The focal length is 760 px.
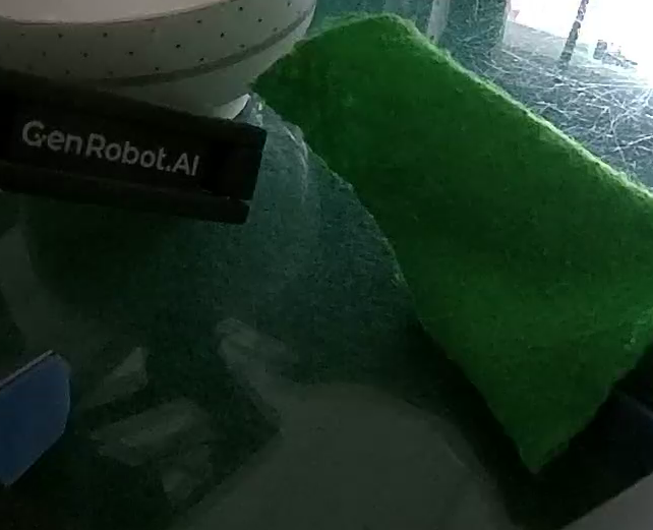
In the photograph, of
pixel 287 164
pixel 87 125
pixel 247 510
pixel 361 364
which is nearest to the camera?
pixel 87 125

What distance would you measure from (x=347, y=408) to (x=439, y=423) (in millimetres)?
20

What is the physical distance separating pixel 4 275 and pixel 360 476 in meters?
0.11

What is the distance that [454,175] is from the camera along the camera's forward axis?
0.498 feet

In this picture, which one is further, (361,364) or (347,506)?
(361,364)

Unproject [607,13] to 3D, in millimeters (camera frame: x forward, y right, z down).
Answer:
(295, 121, -105)

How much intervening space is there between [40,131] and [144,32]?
0.06 meters

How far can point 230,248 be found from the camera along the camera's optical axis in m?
0.20

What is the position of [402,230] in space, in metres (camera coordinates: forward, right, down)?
(0.160, 0.016, -0.007)

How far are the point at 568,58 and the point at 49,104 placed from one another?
20.8 cm

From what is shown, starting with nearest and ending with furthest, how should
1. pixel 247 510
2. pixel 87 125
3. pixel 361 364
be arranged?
pixel 87 125 → pixel 247 510 → pixel 361 364

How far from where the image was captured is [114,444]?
15.6 cm

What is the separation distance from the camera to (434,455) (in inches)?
6.13

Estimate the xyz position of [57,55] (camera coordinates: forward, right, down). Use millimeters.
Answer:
(170, -65, -50)

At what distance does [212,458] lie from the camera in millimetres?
155

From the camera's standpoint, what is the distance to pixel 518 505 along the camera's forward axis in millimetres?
147

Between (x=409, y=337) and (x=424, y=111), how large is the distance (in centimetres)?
5.4

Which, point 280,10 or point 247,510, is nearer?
point 247,510

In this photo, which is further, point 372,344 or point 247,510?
point 372,344

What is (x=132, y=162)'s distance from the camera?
13.1 centimetres

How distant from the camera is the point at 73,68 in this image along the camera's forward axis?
171 millimetres

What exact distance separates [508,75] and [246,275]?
0.420ft

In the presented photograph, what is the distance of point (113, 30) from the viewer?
168 mm
